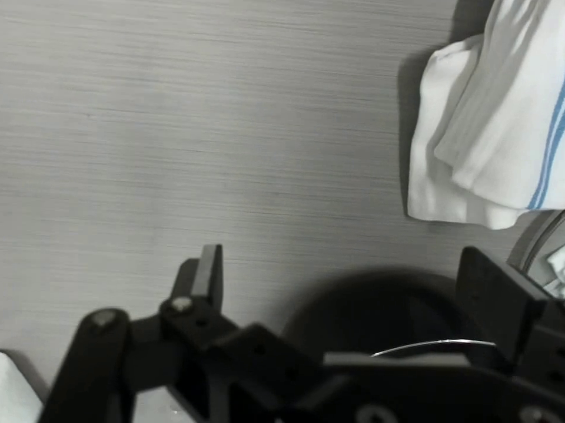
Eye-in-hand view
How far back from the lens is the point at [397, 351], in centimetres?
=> About 47 cm
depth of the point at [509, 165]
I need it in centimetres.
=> About 30 cm
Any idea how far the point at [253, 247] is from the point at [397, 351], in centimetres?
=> About 20 cm
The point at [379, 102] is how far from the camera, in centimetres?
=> About 34 cm
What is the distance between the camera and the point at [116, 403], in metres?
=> About 0.08 m
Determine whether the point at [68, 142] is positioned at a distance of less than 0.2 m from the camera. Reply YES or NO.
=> NO
